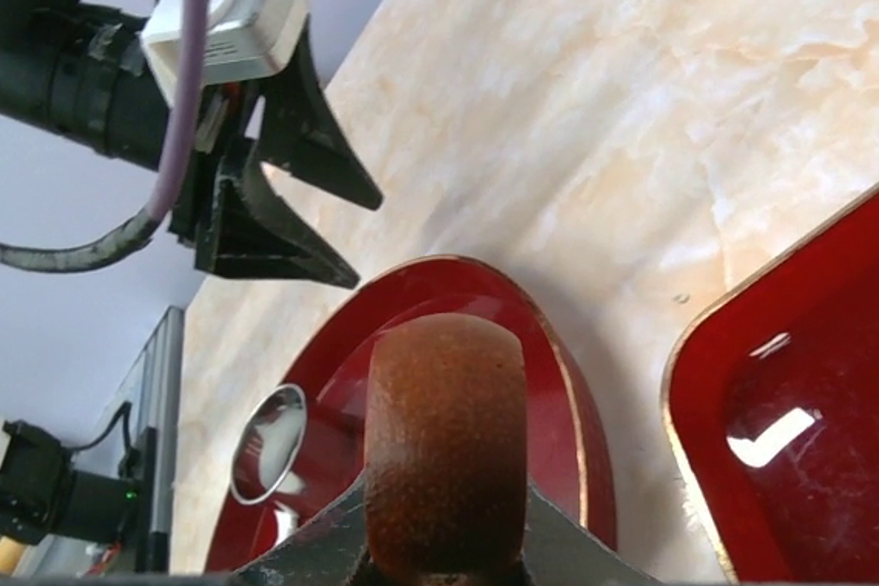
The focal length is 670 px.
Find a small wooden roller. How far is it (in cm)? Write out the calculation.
Location: (447, 387)
Opposite edges: (366, 479), (526, 479)
Apparent size = 526 - 366 = 160 px
Physical size ~ 1.8 cm
Depth = focal length * physical size / apparent size = 670 * 1.8 / 160 = 7.5 cm
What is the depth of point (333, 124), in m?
0.359
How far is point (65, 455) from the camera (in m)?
0.609
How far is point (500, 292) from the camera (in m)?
0.294
